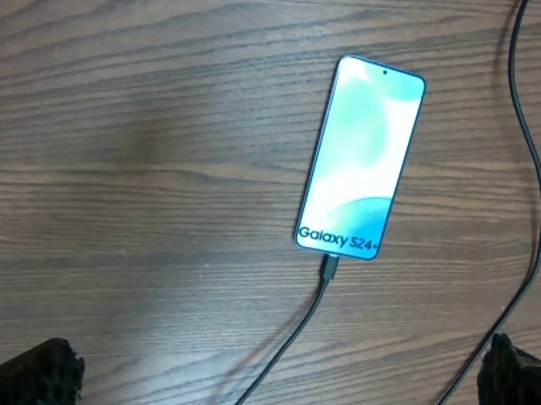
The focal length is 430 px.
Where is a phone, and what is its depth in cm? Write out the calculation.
Pixel: (377, 99)
Endpoints: (336, 254), (385, 64)
Size in the image = sqrt((385 - 336)^2 + (254 - 64)^2) = 196 px
Physical size ≈ 15.8 cm
Distance = focal length * physical size / size in the image = 430 * 15.8 / 196 = 34.7 cm
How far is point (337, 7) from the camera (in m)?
0.328
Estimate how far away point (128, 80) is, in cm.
31.4
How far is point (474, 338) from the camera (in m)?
0.418
